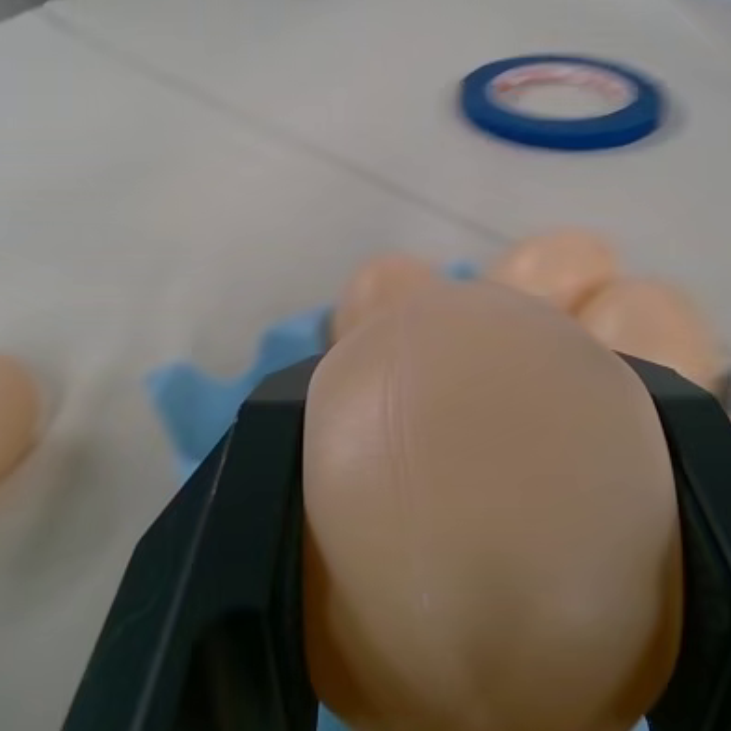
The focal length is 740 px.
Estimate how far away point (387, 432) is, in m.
0.064
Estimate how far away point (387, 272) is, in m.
0.213
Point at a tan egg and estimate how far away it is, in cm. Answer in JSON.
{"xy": [493, 540], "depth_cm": 6.0}
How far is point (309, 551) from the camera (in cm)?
6.3
